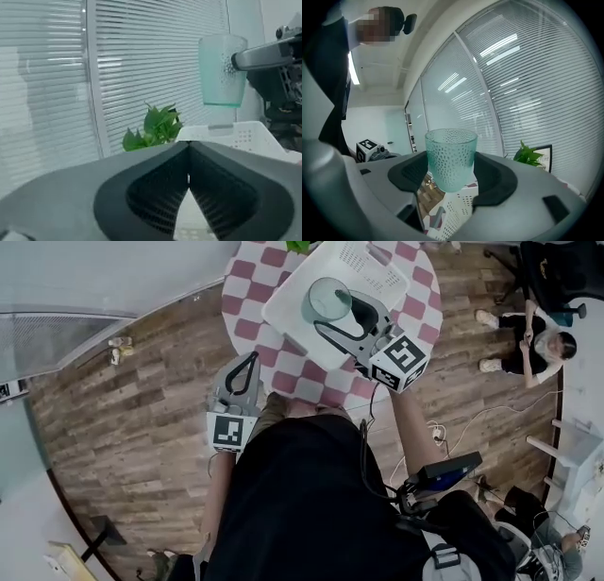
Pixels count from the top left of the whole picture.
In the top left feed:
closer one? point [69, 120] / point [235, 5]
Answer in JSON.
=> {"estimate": "point [69, 120]"}
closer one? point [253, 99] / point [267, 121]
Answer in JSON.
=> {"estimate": "point [253, 99]"}
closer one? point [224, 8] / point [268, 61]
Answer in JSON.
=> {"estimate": "point [268, 61]"}
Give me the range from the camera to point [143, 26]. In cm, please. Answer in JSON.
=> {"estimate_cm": 68.1}
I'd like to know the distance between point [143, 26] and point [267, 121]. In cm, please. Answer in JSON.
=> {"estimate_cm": 218.4}
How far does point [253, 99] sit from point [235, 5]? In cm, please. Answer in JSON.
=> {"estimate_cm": 106.8}
